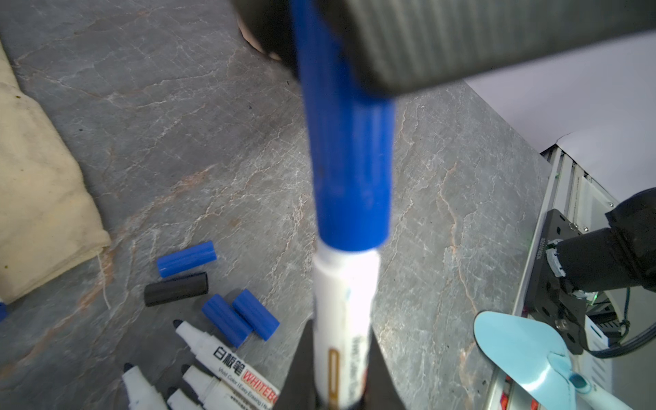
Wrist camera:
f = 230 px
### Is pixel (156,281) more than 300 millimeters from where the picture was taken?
no

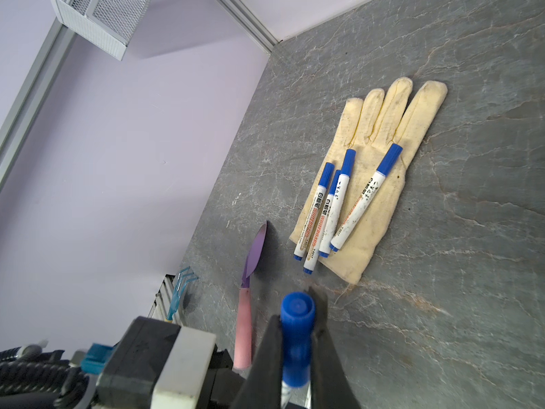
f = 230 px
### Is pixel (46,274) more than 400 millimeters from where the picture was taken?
yes

